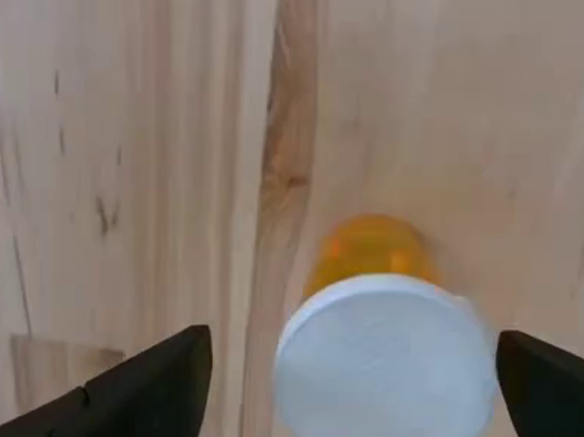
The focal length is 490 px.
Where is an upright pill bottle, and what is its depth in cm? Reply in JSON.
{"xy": [387, 364], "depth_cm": 9.9}
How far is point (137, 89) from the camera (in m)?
0.14
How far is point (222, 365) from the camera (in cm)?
17.7
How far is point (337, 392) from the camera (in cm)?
10.2
